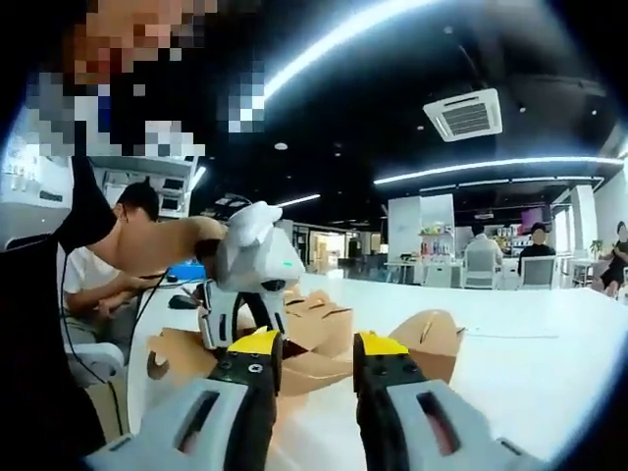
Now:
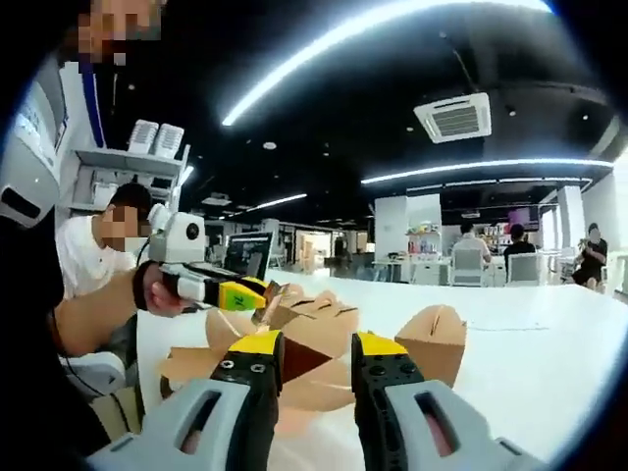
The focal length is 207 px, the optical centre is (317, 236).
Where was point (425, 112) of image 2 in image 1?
[435, 110]
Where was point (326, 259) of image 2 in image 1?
[340, 260]
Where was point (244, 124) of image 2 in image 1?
[255, 125]
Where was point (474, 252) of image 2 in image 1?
[486, 254]
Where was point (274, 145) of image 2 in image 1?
[285, 146]
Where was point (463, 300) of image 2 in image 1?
[466, 304]
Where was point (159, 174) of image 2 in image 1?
[170, 175]
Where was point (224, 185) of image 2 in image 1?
[237, 186]
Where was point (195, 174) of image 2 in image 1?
[208, 175]
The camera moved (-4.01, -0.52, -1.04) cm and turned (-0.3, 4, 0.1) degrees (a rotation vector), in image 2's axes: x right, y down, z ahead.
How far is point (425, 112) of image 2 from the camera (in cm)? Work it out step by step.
Match in image 1: (435, 110)
Lens distortion: too large to triangulate
Estimated depth ≈ 174.2 cm
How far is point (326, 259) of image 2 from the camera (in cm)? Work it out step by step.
Match in image 1: (340, 260)
Lens distortion: small
Corrected for the turn = (340, 260) rotated by (0.3, -4, -0.1) degrees = (325, 259)
Shift in x = 325 - 326 = -1 px, too small to triangulate
Estimated depth ≈ 526.1 cm
